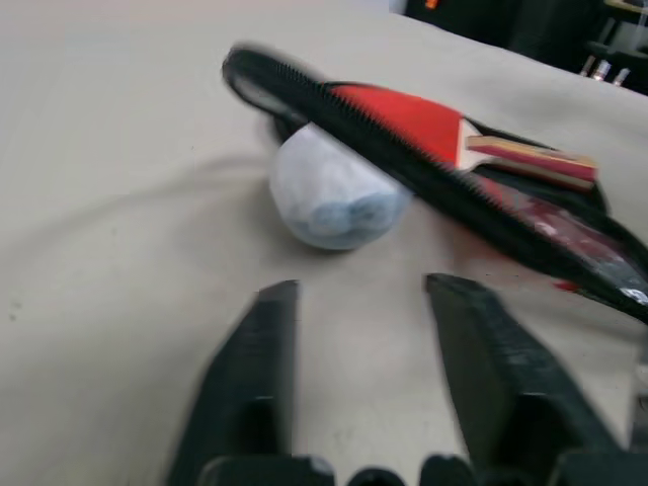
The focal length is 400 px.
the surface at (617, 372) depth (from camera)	18.7 cm.
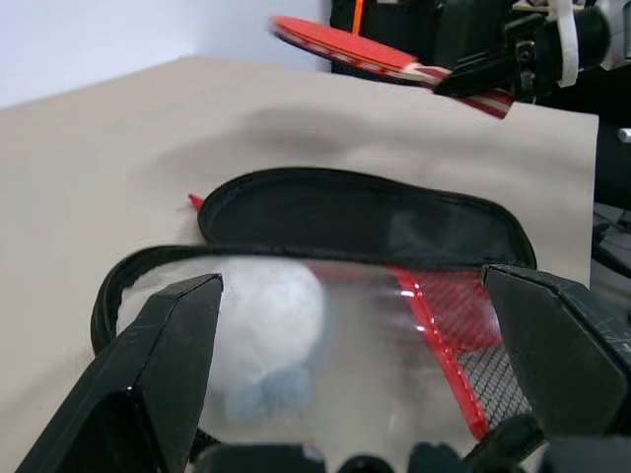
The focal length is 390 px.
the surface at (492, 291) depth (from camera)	10.0 cm.
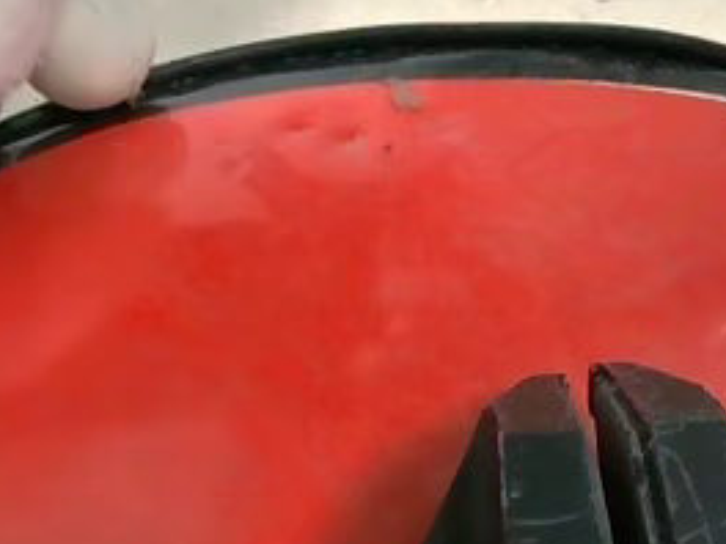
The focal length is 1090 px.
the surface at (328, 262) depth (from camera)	12.8 cm.
